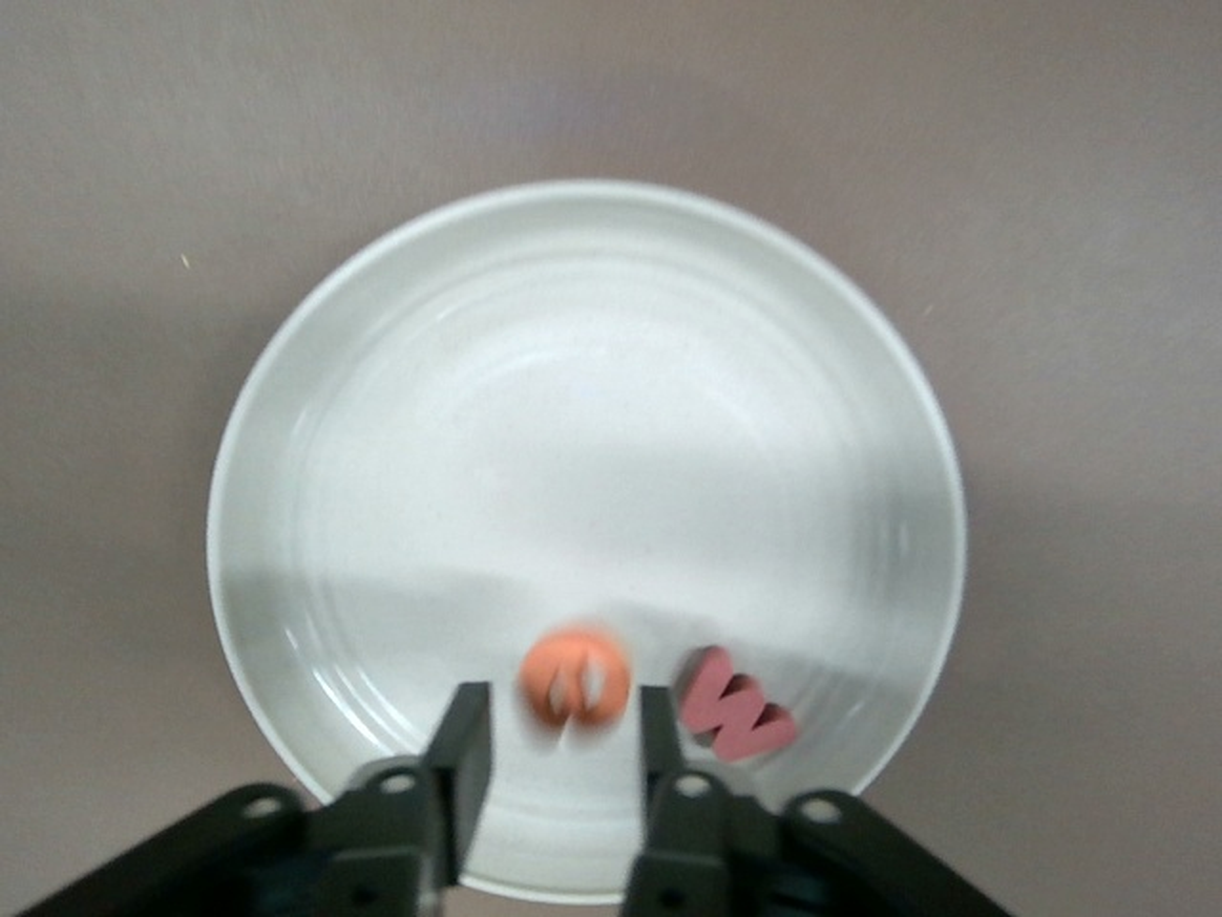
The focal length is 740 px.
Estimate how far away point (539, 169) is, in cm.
20.2
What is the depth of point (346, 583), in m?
0.21
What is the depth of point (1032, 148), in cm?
20.2
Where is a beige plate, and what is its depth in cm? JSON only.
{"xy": [575, 383], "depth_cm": 20.3}
